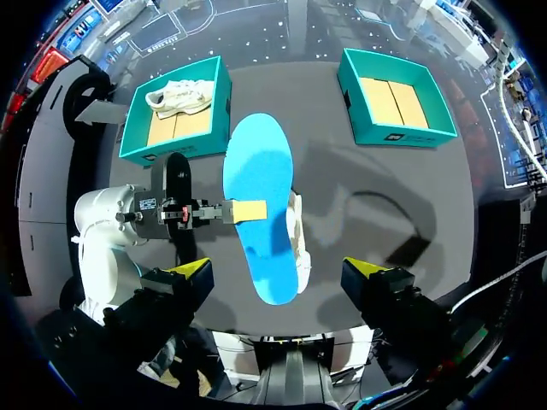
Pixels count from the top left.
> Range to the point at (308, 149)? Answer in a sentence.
It's about 52.0 cm away.
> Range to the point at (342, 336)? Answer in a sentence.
It's about 66.6 cm away.
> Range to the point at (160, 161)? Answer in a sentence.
It's about 18.9 cm away.
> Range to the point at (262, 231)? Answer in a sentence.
It's about 21.5 cm away.
